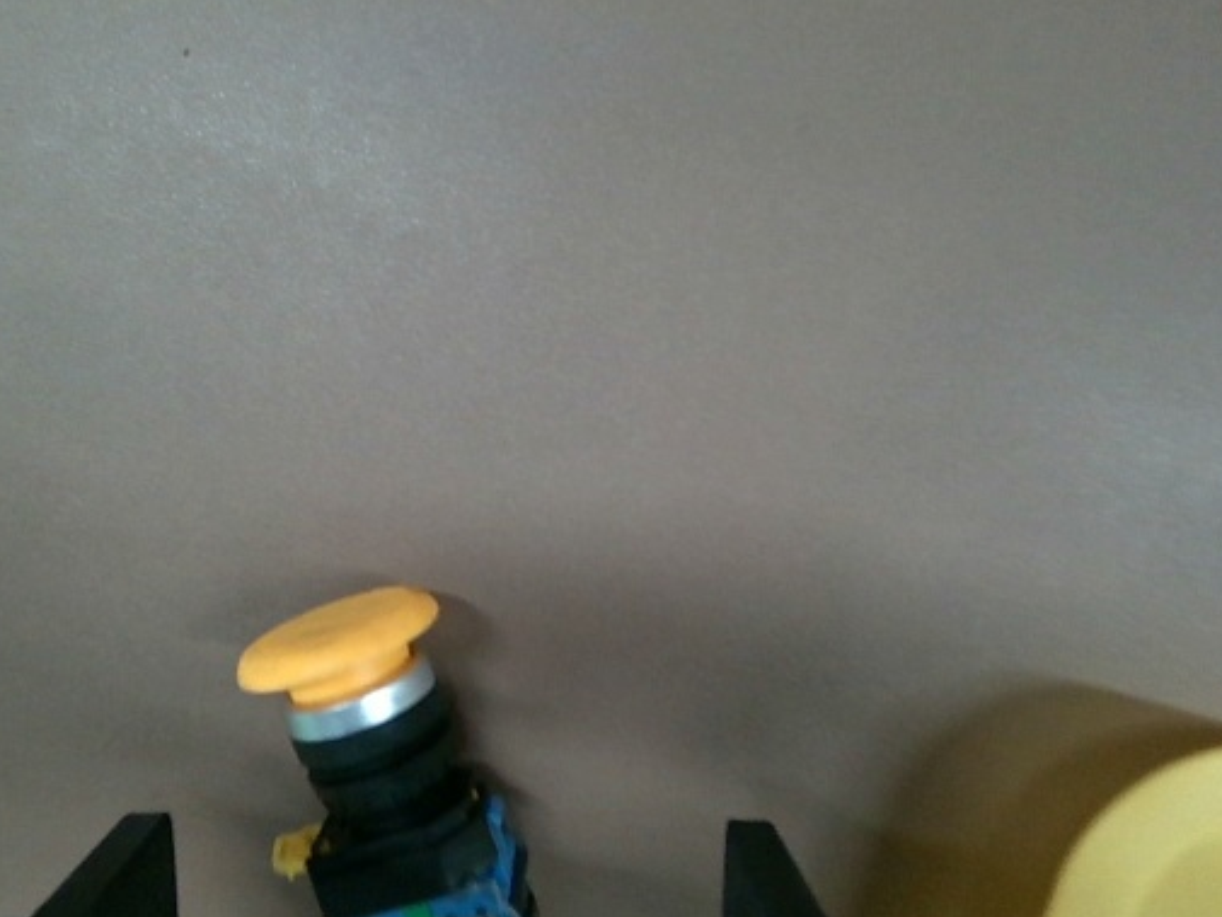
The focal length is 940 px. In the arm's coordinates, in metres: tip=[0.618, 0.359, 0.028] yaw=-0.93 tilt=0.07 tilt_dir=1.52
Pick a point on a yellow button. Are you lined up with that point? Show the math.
Yellow button: at (388, 838)
Spot straight below the gripper: (461, 837)
Offset right in the image ≈ -0.013 m
Offset up in the image ≈ 0.001 m
Image right, in the arm's axes = (cos(yaw), sin(yaw)) = (cos(-0.93), sin(-0.93)) = (0.598, -0.802)
Image up, in the arm's axes = (-sin(yaw), cos(yaw)) = (0.802, 0.598)
Move = offset right × image right + offset up × image up = -0.013 × (0.598, -0.802) + 0.001 × (0.802, 0.598) = (-0.007, 0.011) m
Goal = tip + move = (0.618, 0.359) + (-0.007, 0.011) = (0.611, 0.370) m
Distance to move = √((-0.007)² + 0.011²) = 0.013 m
Lined up (within 0.02 m)? 0.013 < 0.02, so yes
